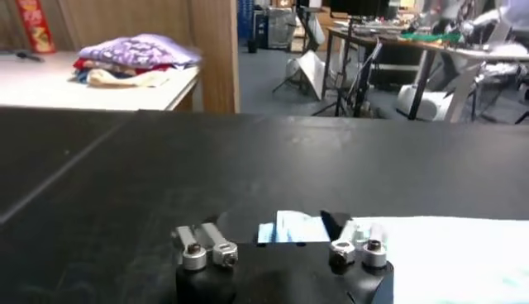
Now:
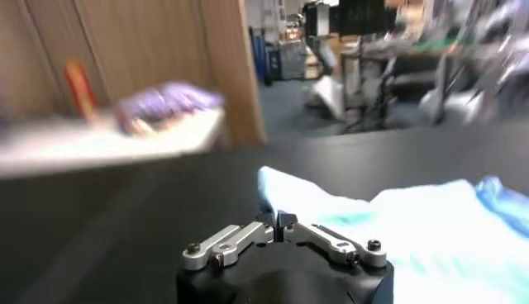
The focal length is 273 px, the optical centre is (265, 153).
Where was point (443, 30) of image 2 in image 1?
[431, 23]
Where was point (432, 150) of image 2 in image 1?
[406, 145]
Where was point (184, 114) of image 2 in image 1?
[154, 70]
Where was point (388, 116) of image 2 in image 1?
[366, 102]
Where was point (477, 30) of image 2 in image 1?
[462, 29]
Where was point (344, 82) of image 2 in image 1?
[328, 60]
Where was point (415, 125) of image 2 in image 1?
[389, 114]
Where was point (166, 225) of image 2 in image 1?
[117, 194]
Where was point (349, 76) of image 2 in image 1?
[334, 55]
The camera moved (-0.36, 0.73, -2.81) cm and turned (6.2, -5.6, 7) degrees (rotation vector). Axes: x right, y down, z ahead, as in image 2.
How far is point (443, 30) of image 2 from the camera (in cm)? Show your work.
Match in image 1: (431, 23)
Lens distortion: small
Without the rotation = (431, 23) rotated by (-6.2, 5.6, -7) degrees = (444, 30)
Disparity in x = 444 - 443 = 1 px, too small to triangulate
Estimated depth ≈ 245.1 cm
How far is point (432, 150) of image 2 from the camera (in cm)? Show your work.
Match in image 1: (406, 145)
Lens distortion: small
Without the rotation = (406, 145) rotated by (-6.2, 5.6, -7) degrees = (441, 155)
Disparity in x = 441 - 432 = 9 px, too small to triangulate
Estimated depth ≈ 43.9 cm
